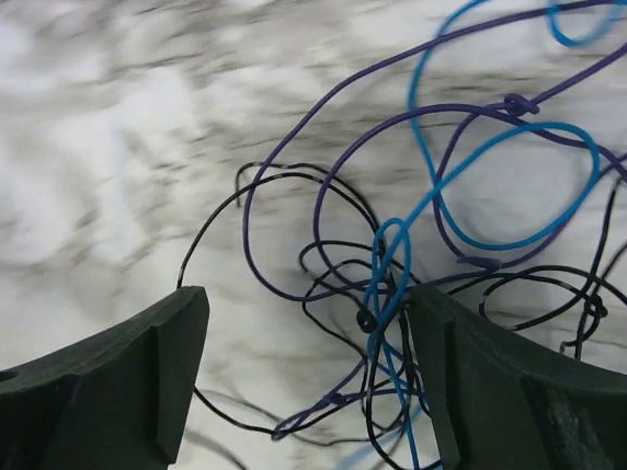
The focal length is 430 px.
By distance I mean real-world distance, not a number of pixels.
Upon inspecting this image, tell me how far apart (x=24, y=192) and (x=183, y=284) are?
0.100m

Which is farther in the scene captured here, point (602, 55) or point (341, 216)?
point (341, 216)

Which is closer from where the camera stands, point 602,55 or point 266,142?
point 602,55

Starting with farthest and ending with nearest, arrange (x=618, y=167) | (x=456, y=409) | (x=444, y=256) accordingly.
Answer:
(x=444, y=256) > (x=618, y=167) > (x=456, y=409)

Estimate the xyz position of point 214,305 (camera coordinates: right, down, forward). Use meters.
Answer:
(-0.044, 0.031, 0.193)

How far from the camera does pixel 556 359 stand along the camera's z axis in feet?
0.258

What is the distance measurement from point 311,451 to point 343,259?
96 mm

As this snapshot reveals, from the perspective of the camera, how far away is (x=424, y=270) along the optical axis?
0.505 ft

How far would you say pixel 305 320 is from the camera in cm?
17.8

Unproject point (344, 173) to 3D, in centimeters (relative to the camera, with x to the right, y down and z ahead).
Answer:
(1.1, -2.2, 15.5)

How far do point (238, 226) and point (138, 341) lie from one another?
0.087m

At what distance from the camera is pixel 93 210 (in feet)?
0.674

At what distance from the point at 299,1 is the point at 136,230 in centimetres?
12.1

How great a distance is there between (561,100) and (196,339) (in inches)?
5.22

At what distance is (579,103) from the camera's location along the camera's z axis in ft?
0.405

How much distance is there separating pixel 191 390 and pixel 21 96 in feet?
0.547

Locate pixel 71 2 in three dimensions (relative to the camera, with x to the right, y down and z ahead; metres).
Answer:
(-0.100, -0.096, 0.179)

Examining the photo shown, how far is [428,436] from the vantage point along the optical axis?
0.171 m

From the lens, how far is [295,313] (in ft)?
0.587

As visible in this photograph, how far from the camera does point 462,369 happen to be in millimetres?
95

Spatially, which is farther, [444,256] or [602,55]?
[444,256]

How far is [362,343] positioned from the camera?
17.1 cm

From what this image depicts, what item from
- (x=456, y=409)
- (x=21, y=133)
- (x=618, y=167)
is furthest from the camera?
(x=21, y=133)
